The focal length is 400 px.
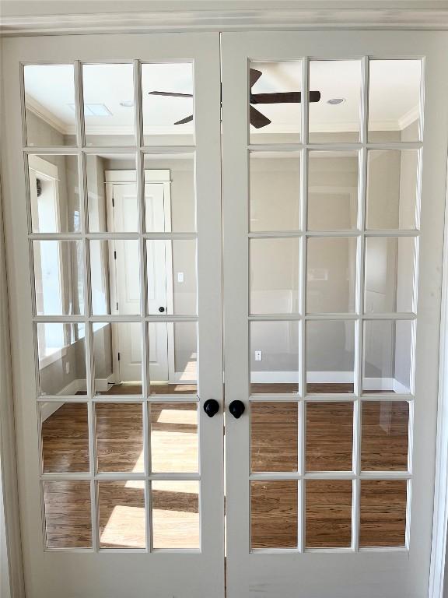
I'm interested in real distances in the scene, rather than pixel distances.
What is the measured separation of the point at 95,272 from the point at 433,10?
1547 millimetres

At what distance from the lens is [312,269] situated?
1571mm

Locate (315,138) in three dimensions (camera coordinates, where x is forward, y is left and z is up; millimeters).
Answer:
(1531, -350, 612)

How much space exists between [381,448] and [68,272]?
4.78 feet

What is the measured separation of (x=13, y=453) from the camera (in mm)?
1608

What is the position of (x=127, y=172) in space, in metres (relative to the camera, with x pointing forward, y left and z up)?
(1.54, 0.37, 0.49)

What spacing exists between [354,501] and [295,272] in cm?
96

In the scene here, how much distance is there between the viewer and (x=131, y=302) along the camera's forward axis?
1.58 m

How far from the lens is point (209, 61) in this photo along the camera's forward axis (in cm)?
147

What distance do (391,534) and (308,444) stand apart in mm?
524

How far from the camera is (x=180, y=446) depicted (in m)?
1.63

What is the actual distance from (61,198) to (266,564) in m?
1.68

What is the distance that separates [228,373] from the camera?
1574mm

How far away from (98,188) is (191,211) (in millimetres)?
374

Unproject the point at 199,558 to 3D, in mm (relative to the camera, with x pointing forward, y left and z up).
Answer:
(1624, 99, -1053)

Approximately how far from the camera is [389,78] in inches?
60.1

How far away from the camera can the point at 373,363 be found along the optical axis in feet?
5.30

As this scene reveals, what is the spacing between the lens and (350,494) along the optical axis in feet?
5.46
